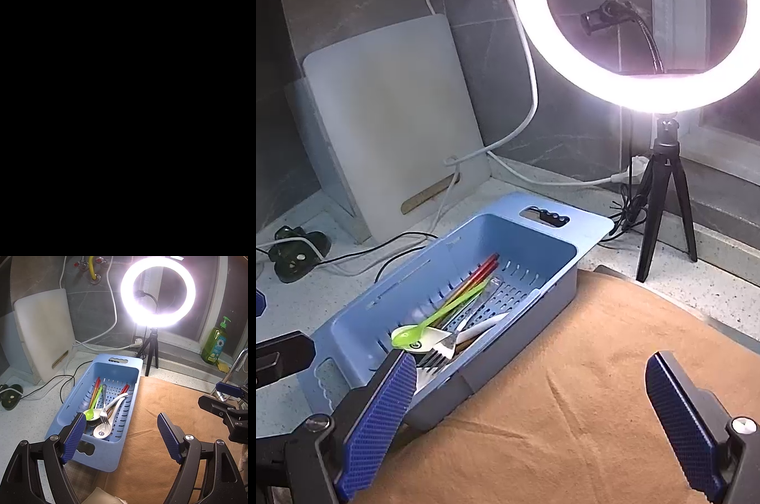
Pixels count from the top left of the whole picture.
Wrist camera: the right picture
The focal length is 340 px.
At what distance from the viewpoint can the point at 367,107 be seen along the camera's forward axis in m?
0.495

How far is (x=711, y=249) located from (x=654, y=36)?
33.7 centimetres

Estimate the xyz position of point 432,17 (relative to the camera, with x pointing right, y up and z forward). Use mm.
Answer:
(-143, 426, 510)

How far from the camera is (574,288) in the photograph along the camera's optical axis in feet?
1.276

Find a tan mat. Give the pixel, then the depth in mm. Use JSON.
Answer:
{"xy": [611, 431], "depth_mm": 259}

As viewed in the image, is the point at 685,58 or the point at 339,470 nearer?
the point at 339,470

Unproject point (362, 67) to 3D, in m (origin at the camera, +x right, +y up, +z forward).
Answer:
(-0.240, 0.299, 0.465)

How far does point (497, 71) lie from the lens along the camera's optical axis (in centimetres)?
54.4

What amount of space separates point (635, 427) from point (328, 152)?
1.904 feet

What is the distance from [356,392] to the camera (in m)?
0.088

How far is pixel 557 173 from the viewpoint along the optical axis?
0.595 m

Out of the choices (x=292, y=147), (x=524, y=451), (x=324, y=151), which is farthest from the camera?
(x=292, y=147)

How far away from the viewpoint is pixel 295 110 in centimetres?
56.4

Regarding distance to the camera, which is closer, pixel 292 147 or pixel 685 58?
pixel 685 58

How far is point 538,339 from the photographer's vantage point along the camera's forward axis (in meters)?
0.353

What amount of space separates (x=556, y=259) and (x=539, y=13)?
28.2 cm

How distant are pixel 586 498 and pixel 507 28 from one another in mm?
620

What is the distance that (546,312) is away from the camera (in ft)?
1.186
